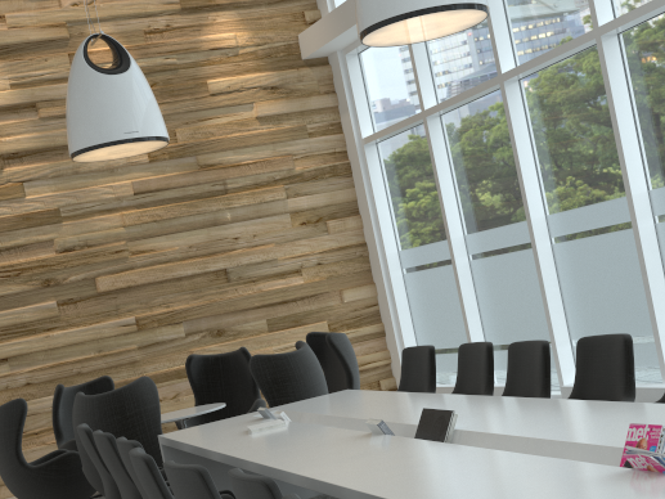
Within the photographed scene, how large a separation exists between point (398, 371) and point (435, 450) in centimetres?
878

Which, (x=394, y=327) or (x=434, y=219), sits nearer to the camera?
(x=434, y=219)

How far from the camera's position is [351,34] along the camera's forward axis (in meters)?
13.0

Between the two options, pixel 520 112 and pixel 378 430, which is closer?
pixel 378 430

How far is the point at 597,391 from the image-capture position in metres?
6.31

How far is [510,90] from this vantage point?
35.7 ft

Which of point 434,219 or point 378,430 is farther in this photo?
point 434,219

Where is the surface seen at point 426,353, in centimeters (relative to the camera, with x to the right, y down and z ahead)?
(70, 77, 841)

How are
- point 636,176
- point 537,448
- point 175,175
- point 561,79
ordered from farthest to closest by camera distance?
point 175,175
point 561,79
point 636,176
point 537,448

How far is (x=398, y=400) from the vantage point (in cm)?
729

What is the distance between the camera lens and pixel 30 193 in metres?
12.8

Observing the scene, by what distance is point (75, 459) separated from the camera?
9463 mm

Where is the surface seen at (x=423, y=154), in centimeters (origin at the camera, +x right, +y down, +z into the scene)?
(103, -106, 1282)

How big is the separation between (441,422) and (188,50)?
878 centimetres

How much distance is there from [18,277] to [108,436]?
6.45m

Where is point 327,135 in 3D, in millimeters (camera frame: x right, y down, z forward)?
(-56, -1371, 13917)

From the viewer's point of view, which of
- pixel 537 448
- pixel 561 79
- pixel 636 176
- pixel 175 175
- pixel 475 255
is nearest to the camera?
pixel 537 448

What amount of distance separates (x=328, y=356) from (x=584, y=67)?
141 inches

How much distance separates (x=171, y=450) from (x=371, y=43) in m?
3.21

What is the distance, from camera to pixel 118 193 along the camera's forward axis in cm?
1309

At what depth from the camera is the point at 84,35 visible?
1318cm

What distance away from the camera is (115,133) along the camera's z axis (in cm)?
986

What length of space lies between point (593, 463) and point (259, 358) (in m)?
5.35
